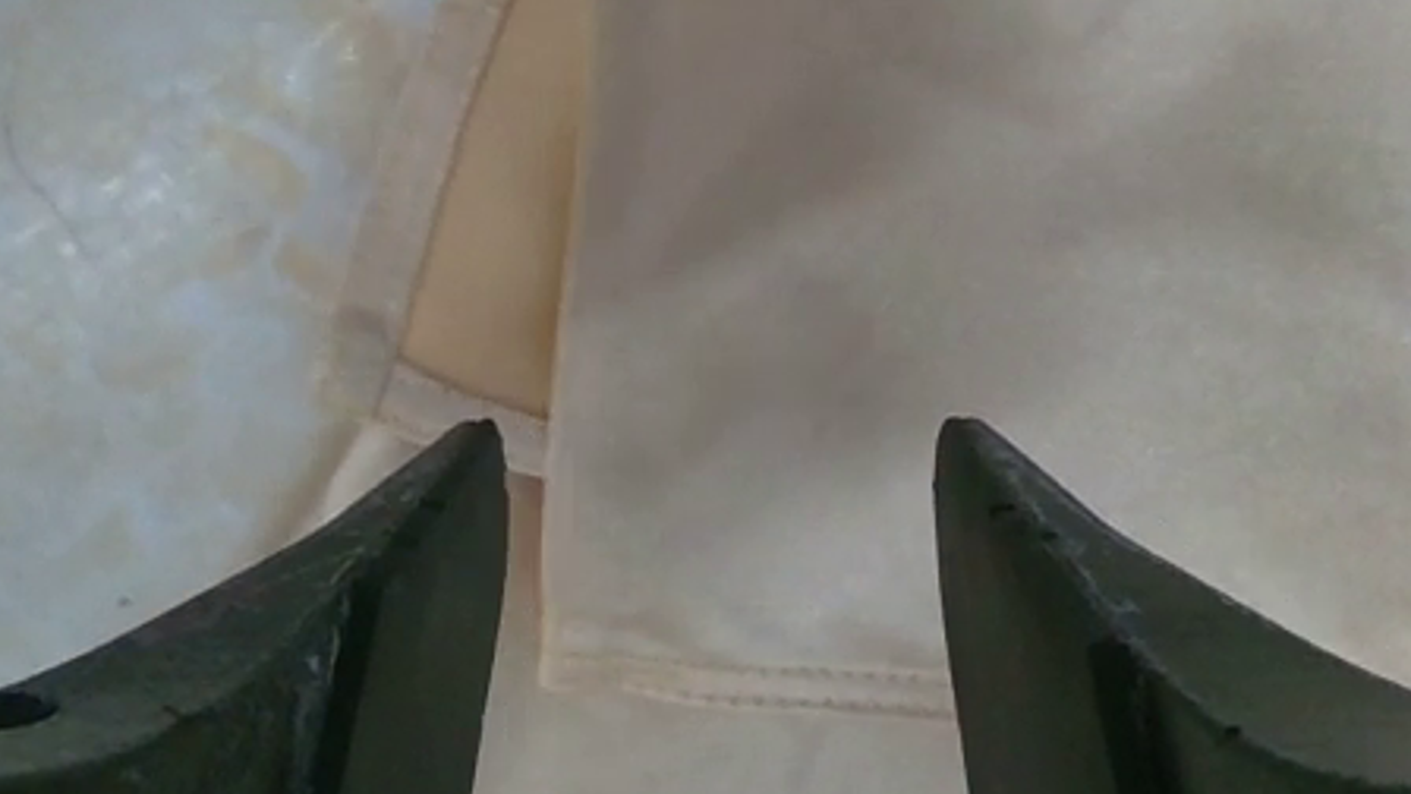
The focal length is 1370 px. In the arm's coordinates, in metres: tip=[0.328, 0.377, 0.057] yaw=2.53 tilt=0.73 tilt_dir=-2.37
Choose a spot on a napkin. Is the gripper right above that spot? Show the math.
Napkin: pixel (1185, 124)
Where the gripper would land: (686, 380)
Error right in the picture: about 0.065 m
Error up in the picture: about 0.033 m
Picture right, in the arm's axes = (cos(yaw), sin(yaw)) = (cos(2.53), sin(2.53)) = (-0.819, 0.574)
Picture up, in the arm's axes = (-sin(yaw), cos(yaw)) = (-0.574, -0.819)
Move = error right * picture right + error up * picture up = 0.065 * (-0.819, 0.574) + 0.033 * (-0.574, -0.819) = (-0.072, 0.010) m
New position = tip + move = (0.328, 0.377) + (-0.072, 0.010) = (0.256, 0.387) m
Distance to move = sqrt((-0.072)^2 + 0.010^2) = 0.073 m
Lined up (within 0.02 m)? 0.073 >= 0.02, so no
